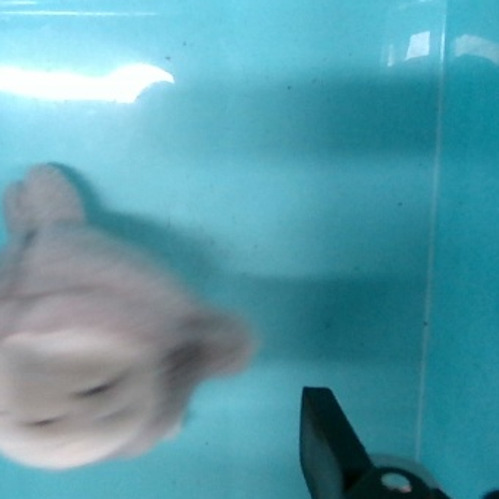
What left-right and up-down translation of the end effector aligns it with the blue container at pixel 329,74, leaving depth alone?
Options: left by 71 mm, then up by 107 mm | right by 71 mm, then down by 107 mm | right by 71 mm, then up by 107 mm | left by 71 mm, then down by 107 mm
right by 71 mm, then up by 107 mm
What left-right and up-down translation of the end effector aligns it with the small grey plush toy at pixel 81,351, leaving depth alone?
left by 20 mm, then up by 9 mm
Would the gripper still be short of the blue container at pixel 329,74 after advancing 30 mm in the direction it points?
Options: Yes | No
Yes
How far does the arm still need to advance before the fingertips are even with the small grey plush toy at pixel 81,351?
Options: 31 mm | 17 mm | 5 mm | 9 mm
31 mm
